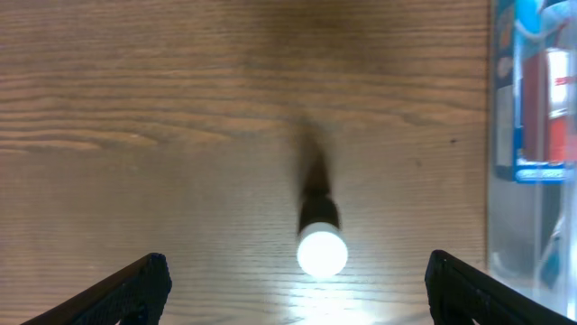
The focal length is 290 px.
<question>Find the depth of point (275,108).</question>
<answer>approx. 288 mm</answer>
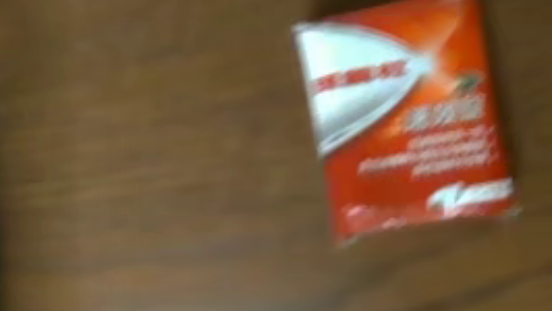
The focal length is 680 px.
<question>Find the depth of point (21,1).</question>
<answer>approx. 311 mm</answer>
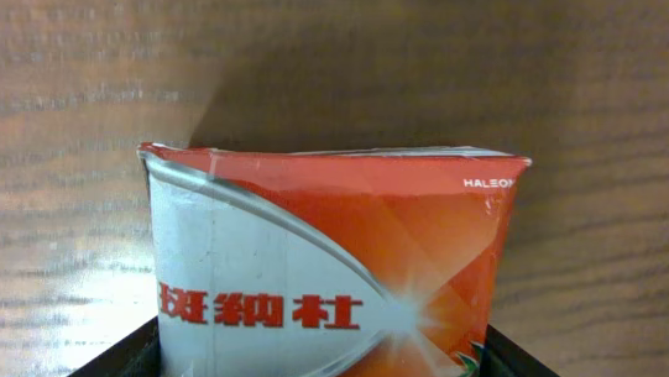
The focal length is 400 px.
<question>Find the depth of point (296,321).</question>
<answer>approx. 68 mm</answer>
